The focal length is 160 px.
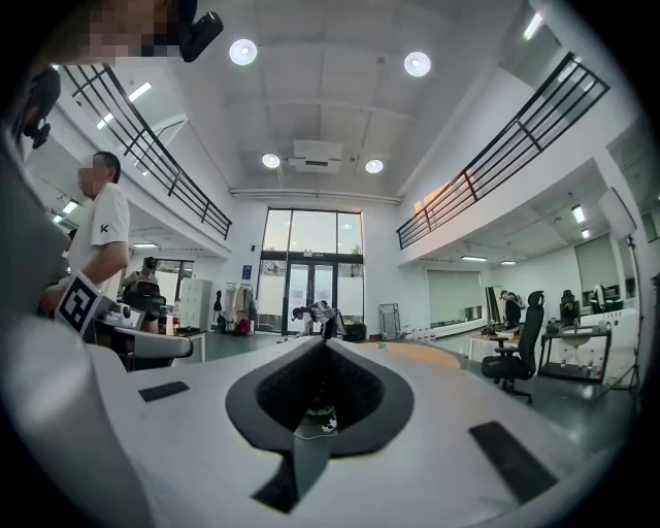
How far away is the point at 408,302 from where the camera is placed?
14.786 ft

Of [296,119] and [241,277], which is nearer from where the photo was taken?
[296,119]

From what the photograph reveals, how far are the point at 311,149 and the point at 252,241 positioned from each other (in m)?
3.258

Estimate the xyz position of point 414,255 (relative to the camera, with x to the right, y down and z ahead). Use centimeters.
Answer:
(240.6, -19.1, 390.1)

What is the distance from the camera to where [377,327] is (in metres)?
4.299

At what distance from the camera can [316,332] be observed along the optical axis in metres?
4.404

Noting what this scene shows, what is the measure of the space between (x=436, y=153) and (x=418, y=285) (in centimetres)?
390.5

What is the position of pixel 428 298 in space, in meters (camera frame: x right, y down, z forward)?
(3.422, 1.208, 4.564)

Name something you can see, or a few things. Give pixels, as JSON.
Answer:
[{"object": "white shirt", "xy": [102, 227]}]

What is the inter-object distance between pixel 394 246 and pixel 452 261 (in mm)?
2292

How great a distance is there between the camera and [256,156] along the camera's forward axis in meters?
4.254

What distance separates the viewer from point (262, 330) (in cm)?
431.8

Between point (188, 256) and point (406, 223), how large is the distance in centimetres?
735.1

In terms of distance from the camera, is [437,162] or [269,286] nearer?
[437,162]

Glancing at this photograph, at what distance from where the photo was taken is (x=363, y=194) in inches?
190.63

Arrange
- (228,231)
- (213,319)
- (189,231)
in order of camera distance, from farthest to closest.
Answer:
(228,231) > (213,319) > (189,231)

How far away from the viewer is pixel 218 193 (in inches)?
152.60

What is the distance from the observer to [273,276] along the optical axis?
4697mm
